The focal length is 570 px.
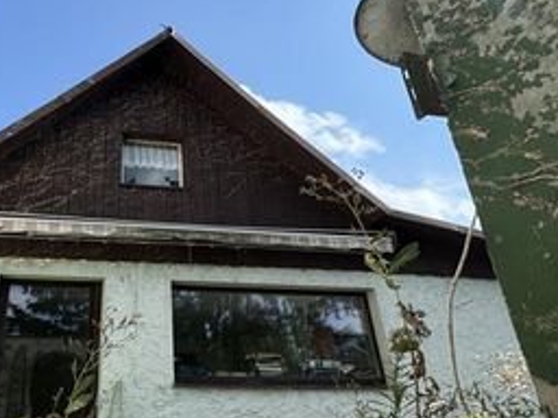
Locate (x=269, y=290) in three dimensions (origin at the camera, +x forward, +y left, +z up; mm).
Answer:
(7556, 241, -1068)

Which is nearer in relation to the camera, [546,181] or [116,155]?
[546,181]

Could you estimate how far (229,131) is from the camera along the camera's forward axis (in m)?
8.76

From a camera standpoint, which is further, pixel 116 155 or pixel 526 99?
pixel 116 155

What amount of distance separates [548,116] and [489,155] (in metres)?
0.16

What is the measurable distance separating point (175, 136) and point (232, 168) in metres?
0.98

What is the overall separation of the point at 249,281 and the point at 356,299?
4.90 ft

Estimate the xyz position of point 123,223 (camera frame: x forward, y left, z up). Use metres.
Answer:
(6.72, 1.97, -0.18)

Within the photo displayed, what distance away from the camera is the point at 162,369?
646 cm

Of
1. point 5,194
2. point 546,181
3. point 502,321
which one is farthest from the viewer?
point 502,321

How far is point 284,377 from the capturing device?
707 centimetres

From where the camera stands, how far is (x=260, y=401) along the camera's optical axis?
6740 millimetres

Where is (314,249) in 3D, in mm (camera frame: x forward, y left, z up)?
(7587, -330, -523)

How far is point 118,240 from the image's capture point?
6653 millimetres

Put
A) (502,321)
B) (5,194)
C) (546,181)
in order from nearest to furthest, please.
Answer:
(546,181), (5,194), (502,321)

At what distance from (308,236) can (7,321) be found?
3.92 metres

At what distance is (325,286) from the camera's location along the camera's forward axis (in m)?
7.73

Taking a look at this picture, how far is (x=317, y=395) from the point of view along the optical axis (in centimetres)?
700

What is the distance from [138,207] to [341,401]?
347cm

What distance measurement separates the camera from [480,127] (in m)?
1.78

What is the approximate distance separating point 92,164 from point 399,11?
5747mm

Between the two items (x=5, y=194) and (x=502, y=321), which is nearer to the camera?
(x=5, y=194)

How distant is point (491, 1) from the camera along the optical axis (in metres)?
1.86
